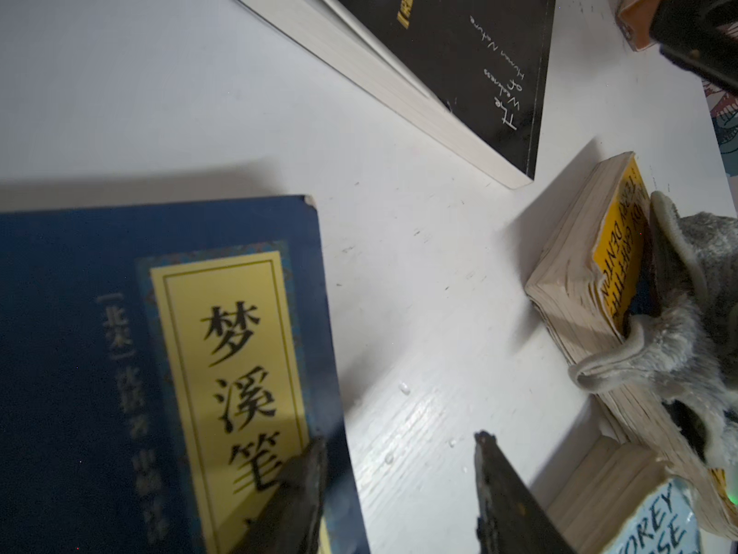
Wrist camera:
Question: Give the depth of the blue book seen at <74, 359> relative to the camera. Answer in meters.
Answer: 0.073

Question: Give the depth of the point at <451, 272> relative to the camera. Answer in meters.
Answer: 0.141

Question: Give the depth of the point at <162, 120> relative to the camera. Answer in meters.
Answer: 0.095

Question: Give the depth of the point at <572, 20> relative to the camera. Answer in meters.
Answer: 0.207

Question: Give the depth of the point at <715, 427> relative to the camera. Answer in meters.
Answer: 0.137

